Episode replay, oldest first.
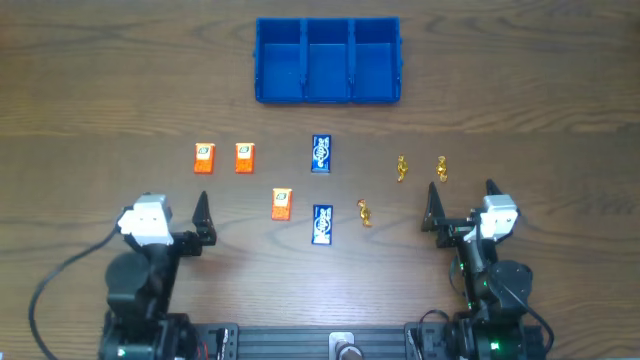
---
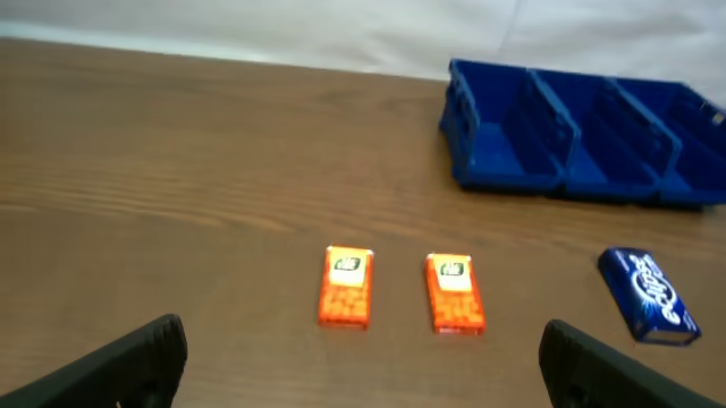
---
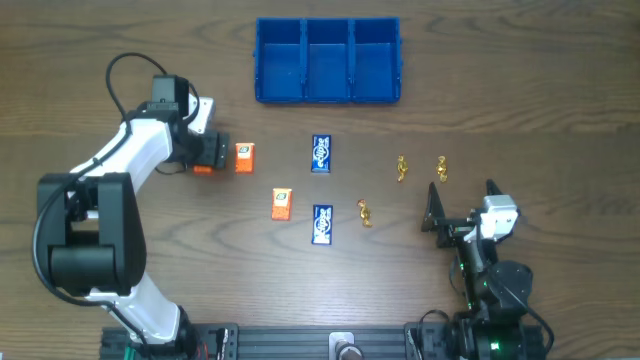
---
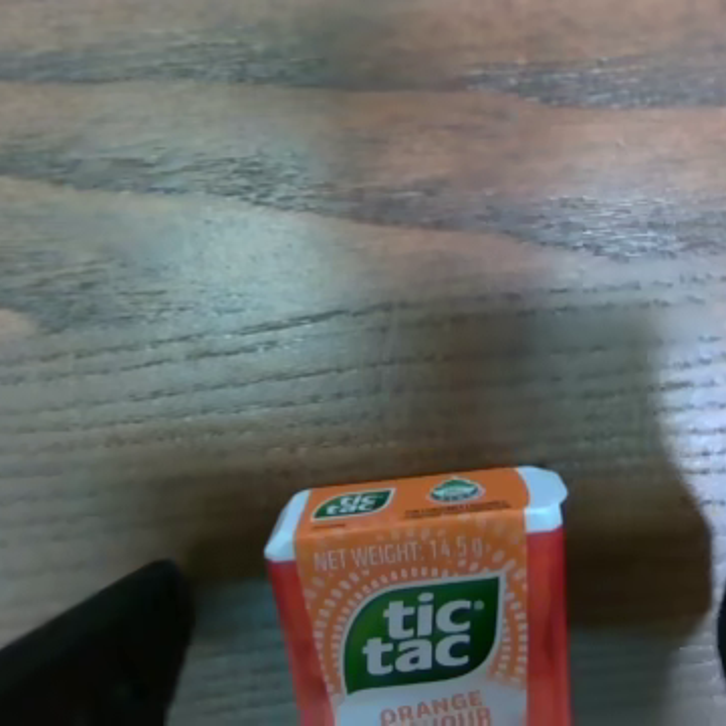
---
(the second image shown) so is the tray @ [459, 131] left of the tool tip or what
no

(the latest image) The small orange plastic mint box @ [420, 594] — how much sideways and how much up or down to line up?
2 mm left; 12 mm up

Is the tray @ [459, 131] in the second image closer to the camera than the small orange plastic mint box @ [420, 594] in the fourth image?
no

